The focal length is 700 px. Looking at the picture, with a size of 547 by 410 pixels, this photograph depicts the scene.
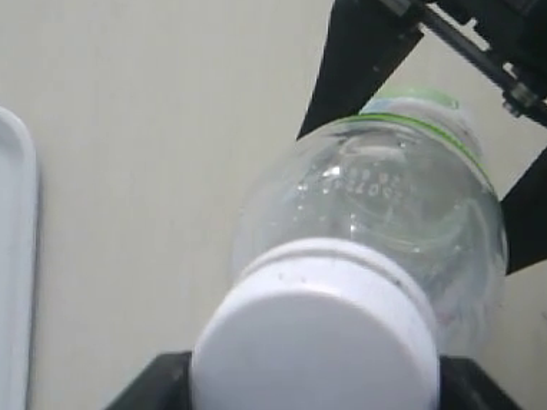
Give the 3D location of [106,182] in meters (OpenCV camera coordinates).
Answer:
(-0.084, -0.011, 0.362)

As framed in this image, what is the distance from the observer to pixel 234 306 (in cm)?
10.5

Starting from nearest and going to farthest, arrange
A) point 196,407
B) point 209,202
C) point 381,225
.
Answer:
point 196,407
point 381,225
point 209,202

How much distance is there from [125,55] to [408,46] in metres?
0.196

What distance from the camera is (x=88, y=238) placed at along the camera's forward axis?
1.188 feet

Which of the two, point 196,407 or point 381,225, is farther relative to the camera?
point 381,225

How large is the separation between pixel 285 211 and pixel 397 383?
2.09 inches

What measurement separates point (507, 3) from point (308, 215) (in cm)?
8.2

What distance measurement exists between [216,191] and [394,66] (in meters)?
0.155

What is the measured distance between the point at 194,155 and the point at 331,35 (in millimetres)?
158

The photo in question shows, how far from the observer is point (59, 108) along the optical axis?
371mm

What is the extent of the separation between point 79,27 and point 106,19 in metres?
0.015

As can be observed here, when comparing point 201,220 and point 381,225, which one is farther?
point 201,220

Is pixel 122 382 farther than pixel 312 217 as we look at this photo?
Yes

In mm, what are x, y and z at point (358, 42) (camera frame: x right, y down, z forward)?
(25, -47, 205)

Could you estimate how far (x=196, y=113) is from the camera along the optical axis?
13.90 inches

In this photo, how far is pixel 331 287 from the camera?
0.103m

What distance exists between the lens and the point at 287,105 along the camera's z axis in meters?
0.342

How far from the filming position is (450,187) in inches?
6.03

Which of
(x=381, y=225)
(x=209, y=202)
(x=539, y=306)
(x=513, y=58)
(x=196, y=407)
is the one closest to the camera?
(x=196, y=407)

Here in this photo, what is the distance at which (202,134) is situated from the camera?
1.153 feet

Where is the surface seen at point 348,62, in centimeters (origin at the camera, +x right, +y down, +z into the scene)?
(2.2, -4.2, 20.7)

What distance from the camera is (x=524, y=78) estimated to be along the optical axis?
184 millimetres
